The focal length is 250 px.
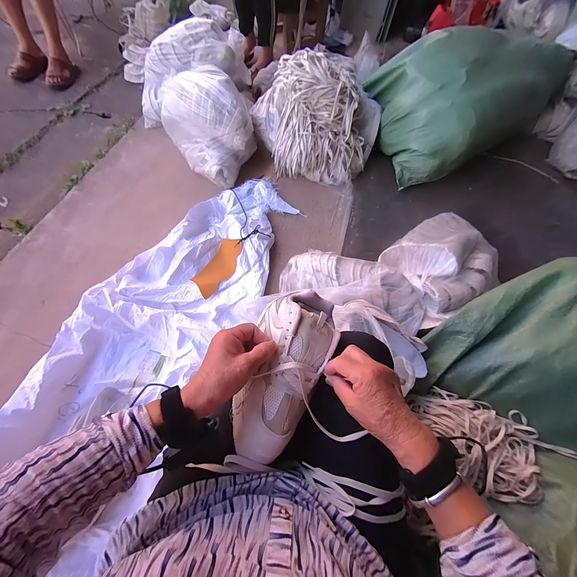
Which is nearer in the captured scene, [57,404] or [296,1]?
[57,404]

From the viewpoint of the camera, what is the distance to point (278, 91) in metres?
1.065

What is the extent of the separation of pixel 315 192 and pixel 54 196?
1162 millimetres

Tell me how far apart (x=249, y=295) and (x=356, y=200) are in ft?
2.109

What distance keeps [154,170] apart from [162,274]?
54.9 cm

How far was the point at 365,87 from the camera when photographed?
1.199 m

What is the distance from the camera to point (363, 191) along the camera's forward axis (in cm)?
117.2

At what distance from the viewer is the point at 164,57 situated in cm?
119.8

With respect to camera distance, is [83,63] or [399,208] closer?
[399,208]

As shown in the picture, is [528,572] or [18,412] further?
[18,412]

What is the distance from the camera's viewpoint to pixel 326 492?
32.9cm

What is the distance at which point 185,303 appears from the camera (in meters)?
0.859

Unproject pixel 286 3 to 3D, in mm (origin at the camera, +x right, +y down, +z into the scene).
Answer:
(-10, -1595, 1426)

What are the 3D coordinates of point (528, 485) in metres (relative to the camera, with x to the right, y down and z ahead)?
(0.488, 0.402, 0.519)

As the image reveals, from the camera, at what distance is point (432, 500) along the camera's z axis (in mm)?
255

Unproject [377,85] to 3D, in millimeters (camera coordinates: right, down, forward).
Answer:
(408, -928, 1166)

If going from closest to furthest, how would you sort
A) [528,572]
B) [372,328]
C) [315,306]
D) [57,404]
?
1. [528,572]
2. [315,306]
3. [372,328]
4. [57,404]

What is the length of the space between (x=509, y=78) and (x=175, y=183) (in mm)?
1334

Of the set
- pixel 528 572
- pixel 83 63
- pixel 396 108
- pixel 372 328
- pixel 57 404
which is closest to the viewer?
pixel 528 572

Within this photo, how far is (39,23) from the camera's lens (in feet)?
4.900

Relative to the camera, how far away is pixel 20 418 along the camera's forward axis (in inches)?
25.11

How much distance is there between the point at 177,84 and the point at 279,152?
19.71 inches

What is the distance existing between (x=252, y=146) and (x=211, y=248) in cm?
52.5
